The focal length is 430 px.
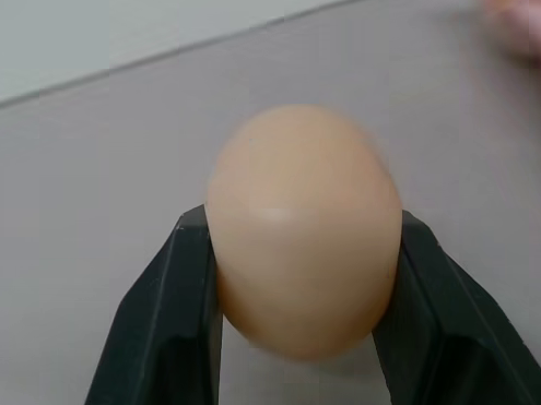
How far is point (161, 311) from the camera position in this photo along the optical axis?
0.200 feet

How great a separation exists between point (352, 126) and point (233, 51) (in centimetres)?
11.7

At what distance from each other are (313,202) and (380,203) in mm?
12

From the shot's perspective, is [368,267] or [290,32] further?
[290,32]

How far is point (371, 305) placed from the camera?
0.234 feet

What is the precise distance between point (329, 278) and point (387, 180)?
21mm

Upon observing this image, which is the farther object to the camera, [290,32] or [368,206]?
[290,32]

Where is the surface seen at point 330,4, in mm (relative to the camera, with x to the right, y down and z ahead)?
(27, -88, 191)

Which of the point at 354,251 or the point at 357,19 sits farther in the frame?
the point at 357,19

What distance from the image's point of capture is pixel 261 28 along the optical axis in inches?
7.32

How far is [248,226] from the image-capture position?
6.8 cm

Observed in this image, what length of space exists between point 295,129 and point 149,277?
0.04 meters

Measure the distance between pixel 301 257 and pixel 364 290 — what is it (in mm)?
12

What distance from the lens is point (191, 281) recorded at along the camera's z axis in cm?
6.6

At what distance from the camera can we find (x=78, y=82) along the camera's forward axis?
0.589 ft

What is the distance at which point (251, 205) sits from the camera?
6.8 centimetres

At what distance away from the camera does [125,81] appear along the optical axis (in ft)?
0.58

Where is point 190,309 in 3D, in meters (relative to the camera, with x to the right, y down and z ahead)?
(-0.011, 0.015, 0.061)

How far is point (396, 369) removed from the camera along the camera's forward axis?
72 millimetres

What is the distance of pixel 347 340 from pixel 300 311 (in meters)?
0.01

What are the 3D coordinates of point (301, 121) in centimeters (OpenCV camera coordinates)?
(0.5, -1.4, 7.6)
